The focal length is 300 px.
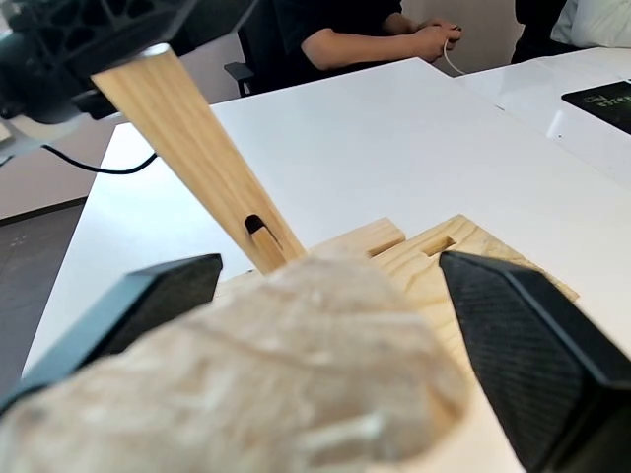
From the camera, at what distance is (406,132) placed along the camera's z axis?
50.5 centimetres

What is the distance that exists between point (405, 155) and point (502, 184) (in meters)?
0.140

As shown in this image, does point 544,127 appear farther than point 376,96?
No

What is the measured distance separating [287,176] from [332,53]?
1.702 ft

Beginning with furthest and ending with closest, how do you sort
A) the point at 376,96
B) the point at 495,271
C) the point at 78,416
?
the point at 376,96, the point at 495,271, the point at 78,416

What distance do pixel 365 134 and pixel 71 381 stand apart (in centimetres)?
52.9

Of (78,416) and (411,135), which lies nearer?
(78,416)

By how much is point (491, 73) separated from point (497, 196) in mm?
418

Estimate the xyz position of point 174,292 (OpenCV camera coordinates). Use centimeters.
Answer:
(-3.7, 1.1, 7.6)

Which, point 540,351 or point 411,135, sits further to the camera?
point 411,135

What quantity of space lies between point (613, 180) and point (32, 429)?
54.0cm

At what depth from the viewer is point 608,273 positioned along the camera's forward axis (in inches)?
11.27

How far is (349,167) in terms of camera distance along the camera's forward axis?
0.456 meters

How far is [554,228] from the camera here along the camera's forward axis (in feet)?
1.090

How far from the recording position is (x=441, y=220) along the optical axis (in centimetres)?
36.0

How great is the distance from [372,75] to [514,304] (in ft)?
2.467

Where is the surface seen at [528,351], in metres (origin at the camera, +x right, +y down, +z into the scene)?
(0.042, 0.021, 0.061)

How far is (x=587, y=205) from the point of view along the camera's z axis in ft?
1.147

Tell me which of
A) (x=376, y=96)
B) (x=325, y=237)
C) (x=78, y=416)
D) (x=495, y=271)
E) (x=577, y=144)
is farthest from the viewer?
(x=376, y=96)

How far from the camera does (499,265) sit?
0.074 meters

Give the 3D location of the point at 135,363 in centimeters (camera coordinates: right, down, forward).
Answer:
(-3.9, 2.4, 6.3)

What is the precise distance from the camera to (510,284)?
0.067 metres

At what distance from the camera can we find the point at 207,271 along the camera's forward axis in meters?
0.092
